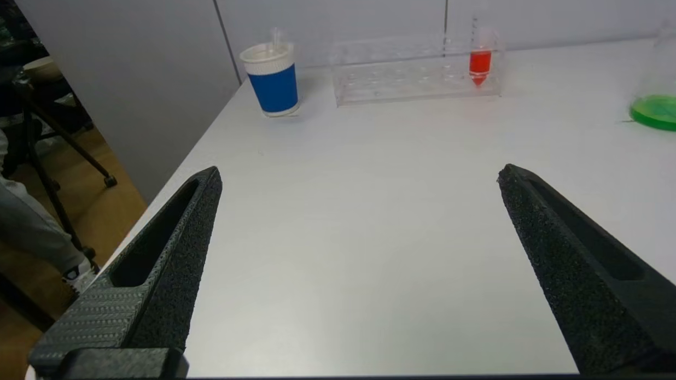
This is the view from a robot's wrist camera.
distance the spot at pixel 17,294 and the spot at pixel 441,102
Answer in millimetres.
Around 1290 mm.
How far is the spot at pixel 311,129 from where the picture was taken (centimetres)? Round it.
Roughly 48 cm.
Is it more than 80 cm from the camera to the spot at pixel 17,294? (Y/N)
Y
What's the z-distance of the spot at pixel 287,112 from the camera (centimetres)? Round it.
Its depth is about 53 cm.
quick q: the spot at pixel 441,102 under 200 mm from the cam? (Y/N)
N
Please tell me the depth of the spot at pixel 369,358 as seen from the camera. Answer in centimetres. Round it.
Depth: 24 cm.
